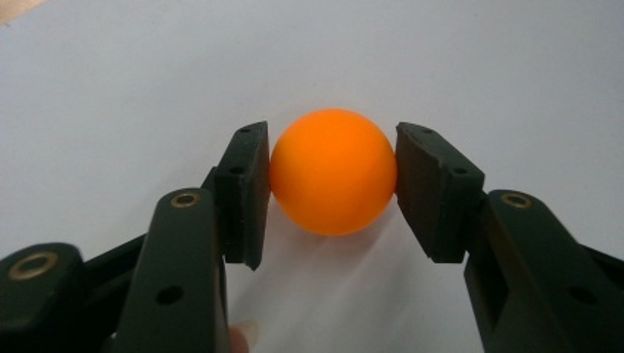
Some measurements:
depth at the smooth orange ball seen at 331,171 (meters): 0.085
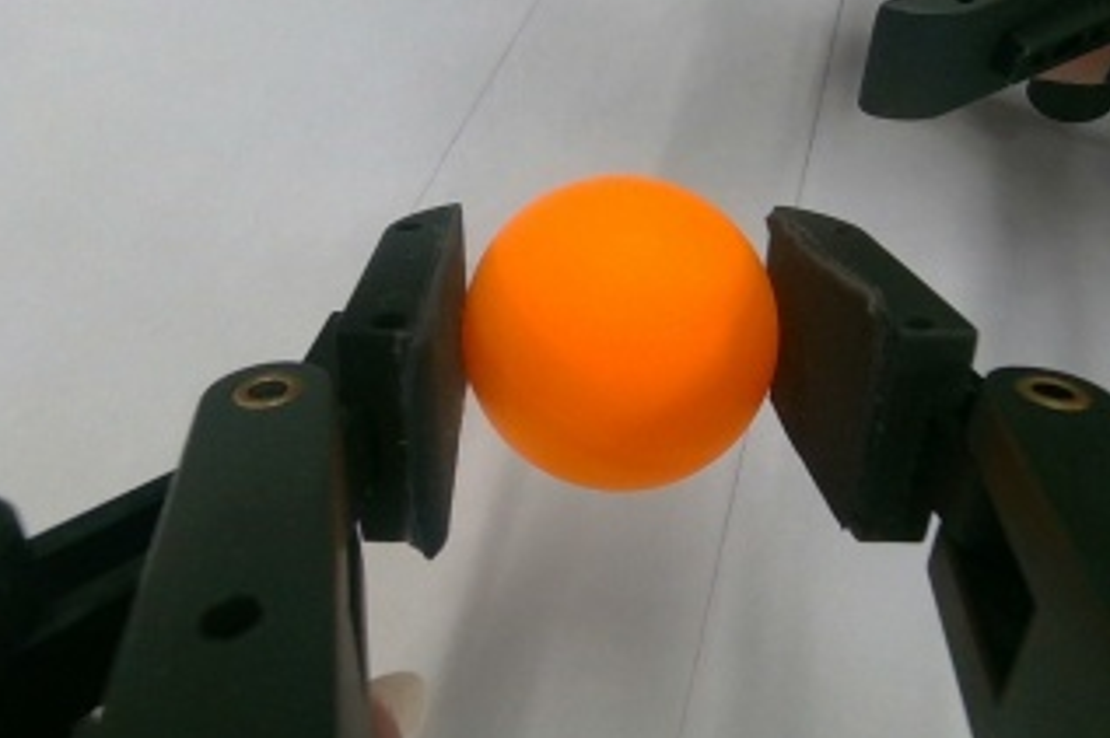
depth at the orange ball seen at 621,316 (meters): 0.078
